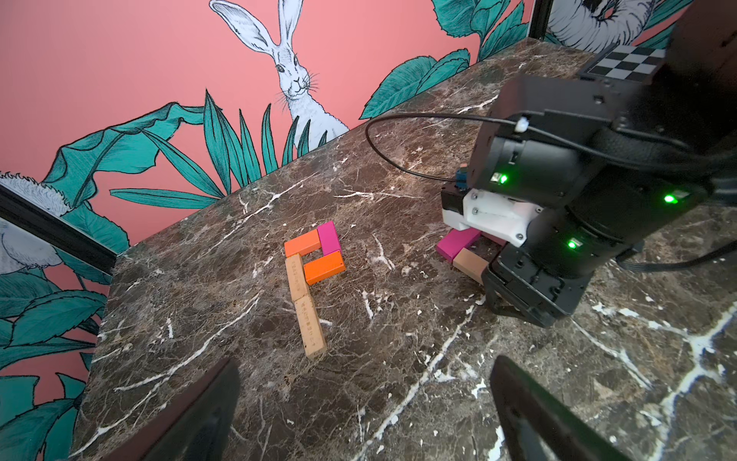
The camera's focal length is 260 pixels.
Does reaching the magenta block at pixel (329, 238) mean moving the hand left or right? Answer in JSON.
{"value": "left"}
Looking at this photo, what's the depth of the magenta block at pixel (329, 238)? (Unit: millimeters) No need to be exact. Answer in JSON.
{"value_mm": 420}
